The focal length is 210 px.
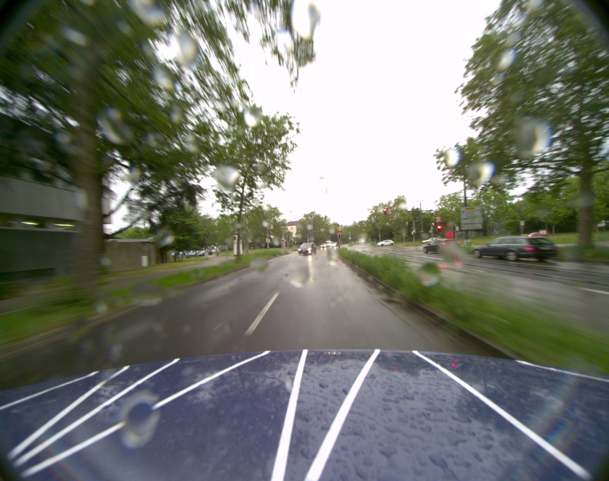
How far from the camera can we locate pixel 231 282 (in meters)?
9.94

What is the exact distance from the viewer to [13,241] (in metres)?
11.4

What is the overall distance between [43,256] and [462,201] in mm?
71936

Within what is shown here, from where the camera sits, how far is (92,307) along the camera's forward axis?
17.3 feet

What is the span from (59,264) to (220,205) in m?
10.5

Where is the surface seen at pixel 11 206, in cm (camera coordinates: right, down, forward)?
(-1516, -187, 1103)

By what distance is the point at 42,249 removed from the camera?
1261 cm

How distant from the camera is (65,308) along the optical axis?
4936mm

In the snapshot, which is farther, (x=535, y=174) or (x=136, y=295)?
(x=535, y=174)

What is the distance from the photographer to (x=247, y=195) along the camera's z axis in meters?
16.1

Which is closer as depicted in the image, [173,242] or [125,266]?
[125,266]

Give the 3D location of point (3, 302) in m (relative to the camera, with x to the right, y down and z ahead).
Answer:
(-10.53, 2.08, 7.45)

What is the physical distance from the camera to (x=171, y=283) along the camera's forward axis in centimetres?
891

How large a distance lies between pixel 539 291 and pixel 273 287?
8734mm

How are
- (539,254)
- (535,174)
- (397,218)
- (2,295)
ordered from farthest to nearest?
(397,218)
(535,174)
(539,254)
(2,295)

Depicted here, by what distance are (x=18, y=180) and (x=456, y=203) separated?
7076cm

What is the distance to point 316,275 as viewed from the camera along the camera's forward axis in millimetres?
11483

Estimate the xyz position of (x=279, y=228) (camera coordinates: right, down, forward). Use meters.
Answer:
(-9.22, -5.09, 75.57)

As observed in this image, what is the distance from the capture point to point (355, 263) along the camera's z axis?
467 inches

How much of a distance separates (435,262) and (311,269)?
9.22 m

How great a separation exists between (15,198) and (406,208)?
238 feet

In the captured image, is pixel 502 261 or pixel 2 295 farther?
pixel 502 261

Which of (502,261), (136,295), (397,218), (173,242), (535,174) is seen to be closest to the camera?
(136,295)
